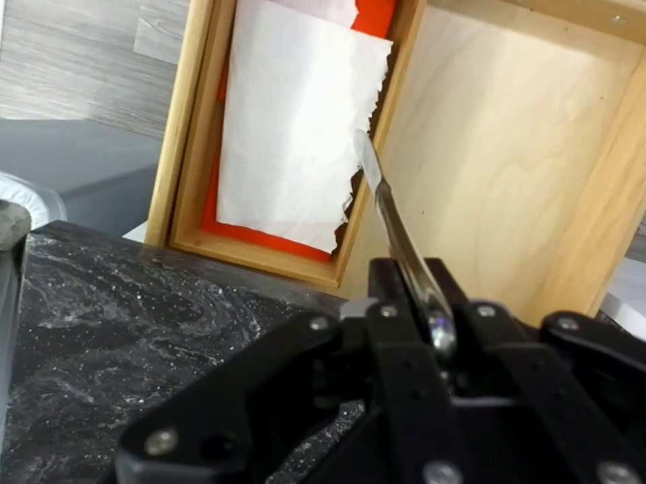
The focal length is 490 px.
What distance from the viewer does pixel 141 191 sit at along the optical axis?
798mm

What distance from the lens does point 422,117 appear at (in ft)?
1.508

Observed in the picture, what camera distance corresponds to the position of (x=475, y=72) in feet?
1.466

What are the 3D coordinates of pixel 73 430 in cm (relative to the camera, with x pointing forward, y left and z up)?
(37.3, 18.9, -14.3)

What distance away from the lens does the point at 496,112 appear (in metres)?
0.456

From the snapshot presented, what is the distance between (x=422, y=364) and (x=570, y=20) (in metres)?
0.433

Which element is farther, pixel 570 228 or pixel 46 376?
pixel 570 228

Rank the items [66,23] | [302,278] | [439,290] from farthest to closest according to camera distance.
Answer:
1. [66,23]
2. [302,278]
3. [439,290]

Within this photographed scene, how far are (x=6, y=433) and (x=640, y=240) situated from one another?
1.350 meters

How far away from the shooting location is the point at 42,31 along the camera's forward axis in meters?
1.162

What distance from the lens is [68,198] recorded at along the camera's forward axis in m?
0.565

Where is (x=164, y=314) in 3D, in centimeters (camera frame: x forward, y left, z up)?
(34.8, 11.2, -5.2)

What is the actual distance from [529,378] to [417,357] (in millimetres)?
21

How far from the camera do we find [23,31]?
3.825 ft

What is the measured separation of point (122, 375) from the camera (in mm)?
361

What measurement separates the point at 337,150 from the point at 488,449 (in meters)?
0.385

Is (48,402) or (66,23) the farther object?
(66,23)

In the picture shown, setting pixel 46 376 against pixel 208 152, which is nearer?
pixel 46 376

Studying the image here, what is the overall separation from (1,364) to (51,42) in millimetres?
810

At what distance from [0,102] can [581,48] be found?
4.229 ft

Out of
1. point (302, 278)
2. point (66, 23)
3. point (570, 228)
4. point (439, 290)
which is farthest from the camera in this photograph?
point (66, 23)

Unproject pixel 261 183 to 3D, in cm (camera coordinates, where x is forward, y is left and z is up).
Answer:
(46.5, 5.8, 5.6)

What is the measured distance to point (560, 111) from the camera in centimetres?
45.4
